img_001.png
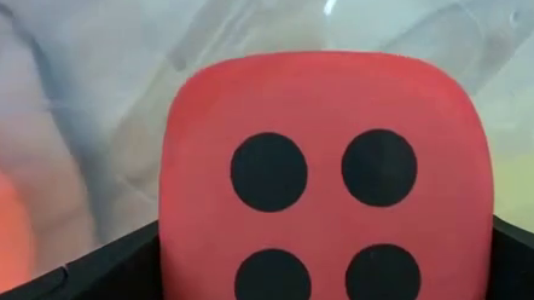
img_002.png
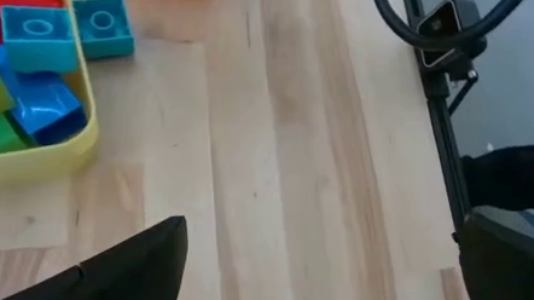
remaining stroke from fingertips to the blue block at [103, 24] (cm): 17.4
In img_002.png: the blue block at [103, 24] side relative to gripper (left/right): left
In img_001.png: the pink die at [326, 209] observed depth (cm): 7.9
